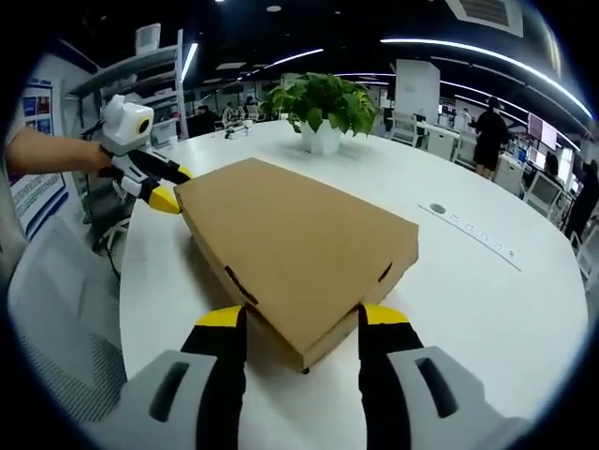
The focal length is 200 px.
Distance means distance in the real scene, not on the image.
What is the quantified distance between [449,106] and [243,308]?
6.293 meters

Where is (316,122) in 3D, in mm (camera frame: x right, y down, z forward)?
(47, -283, 512)

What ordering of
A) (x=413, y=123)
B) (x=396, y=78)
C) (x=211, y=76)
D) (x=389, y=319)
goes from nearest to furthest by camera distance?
1. (x=389, y=319)
2. (x=413, y=123)
3. (x=396, y=78)
4. (x=211, y=76)

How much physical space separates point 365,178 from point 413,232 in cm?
36.4

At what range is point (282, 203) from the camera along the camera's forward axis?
198 mm

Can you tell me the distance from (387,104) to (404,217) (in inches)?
231.90

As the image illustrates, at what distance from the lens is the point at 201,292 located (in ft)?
0.703

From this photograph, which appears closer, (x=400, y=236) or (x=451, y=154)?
(x=400, y=236)

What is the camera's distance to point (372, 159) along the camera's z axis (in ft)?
2.041

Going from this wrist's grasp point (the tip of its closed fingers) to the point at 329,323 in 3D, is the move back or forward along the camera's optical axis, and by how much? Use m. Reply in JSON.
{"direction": "back", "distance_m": 0.034}

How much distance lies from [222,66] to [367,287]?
6.966m

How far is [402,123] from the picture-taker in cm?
266.5

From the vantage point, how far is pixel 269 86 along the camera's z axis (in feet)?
17.645

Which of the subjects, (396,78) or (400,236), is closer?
(400,236)

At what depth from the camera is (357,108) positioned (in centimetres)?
52.4

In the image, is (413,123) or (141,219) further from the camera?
(413,123)

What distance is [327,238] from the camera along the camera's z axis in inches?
5.89

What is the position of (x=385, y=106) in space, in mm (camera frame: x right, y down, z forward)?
(2469, -3347, 4649)

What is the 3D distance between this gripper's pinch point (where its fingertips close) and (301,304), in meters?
0.028

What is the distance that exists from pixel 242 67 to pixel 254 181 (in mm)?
6902

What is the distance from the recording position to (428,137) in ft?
7.775

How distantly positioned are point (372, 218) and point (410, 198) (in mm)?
303

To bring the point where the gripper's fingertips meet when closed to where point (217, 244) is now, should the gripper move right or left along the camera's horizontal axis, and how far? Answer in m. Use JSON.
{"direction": "left", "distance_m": 0.079}

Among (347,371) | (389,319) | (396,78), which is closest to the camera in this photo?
(389,319)

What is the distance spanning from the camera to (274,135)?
102.0 centimetres

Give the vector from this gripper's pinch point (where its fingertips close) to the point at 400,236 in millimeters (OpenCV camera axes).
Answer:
(71, -43, 21)

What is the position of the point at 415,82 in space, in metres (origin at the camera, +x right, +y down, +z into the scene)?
(3.084, -3.721, 3.643)
